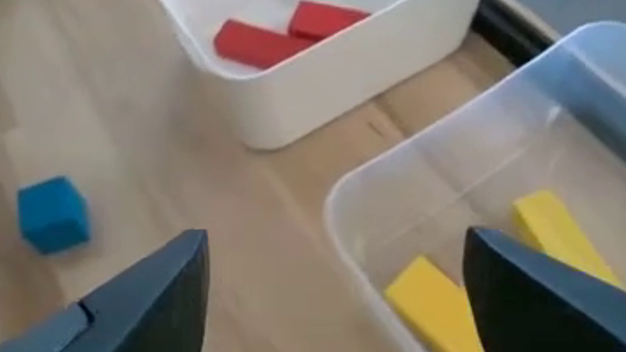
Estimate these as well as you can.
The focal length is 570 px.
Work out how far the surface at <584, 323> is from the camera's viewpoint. Looks like 7.2cm.
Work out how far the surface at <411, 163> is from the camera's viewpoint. Looks like 35.3cm.
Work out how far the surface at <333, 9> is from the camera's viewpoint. Looks like 39.9cm.
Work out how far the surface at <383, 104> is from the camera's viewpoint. Looks like 37.7cm.
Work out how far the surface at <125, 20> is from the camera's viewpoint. Looks like 43.2cm.
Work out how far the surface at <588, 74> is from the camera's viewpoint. Looks like 32.9cm.
